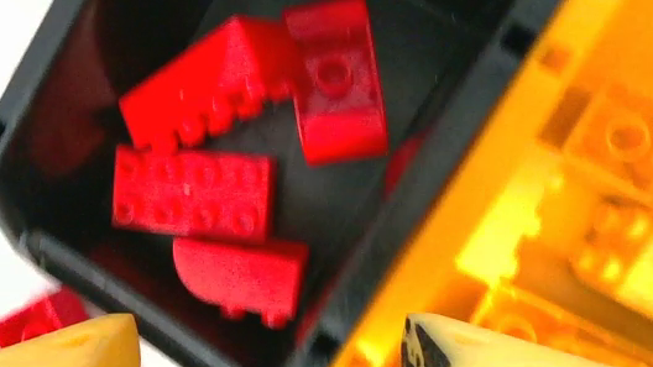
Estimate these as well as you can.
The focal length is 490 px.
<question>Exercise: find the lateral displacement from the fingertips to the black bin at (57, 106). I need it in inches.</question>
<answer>2.6 in left.</answer>
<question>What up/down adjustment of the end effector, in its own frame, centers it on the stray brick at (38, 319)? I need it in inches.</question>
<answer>3.1 in down.</answer>
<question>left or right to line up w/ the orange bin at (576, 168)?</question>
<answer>Right.</answer>
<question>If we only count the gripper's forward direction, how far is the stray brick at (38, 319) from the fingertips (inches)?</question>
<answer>3.3 in.</answer>
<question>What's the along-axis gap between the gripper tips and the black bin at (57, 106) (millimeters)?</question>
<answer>76 mm.</answer>
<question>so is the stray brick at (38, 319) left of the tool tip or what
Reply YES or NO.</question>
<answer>YES.</answer>
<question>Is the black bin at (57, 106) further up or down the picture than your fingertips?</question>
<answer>Up.</answer>
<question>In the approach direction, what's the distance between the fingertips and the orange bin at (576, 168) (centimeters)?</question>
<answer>7.7 cm.</answer>
